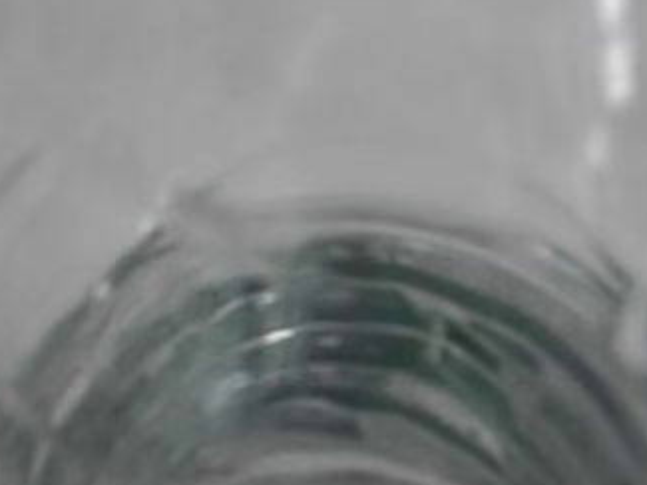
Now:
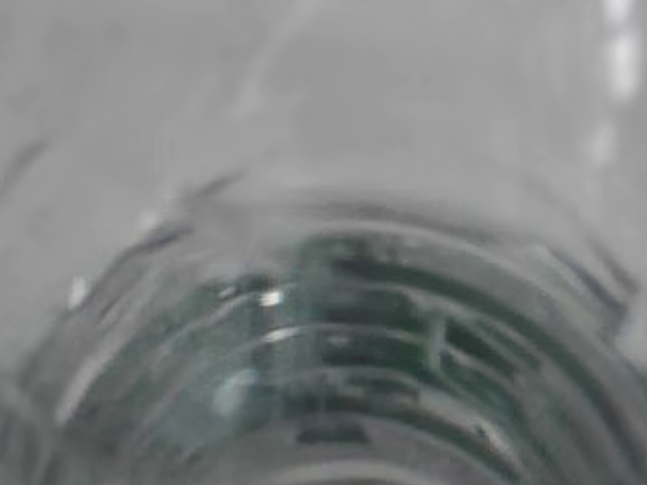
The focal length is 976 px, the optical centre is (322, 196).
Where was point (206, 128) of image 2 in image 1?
[205, 126]
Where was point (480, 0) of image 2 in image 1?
[480, 1]
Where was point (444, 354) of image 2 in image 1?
[443, 353]
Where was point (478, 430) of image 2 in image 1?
[473, 426]
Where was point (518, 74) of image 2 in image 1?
[517, 75]
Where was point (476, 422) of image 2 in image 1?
[471, 418]
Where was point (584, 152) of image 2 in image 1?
[582, 152]
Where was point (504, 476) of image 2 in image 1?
[500, 473]
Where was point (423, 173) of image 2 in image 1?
[421, 173]
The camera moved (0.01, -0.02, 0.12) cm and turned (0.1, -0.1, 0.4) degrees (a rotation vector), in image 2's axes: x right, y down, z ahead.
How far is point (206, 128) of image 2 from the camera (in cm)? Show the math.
Match in image 1: (205, 126)
Lens distortion: small
Without the rotation = (205, 126) rotated by (-0.1, 0.1, -0.4) degrees = (206, 129)
Shift in y = 129 - 128 = 1 px, too small to triangulate
Depth ≈ 28.9 cm
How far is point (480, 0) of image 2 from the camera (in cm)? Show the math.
Match in image 1: (480, 1)
Lens distortion: small
Without the rotation = (480, 1) rotated by (-0.1, 0.1, -0.4) degrees = (480, 2)
Shift in y = 2 - 0 = 2 px, too small to triangulate
Depth ≈ 35.4 cm
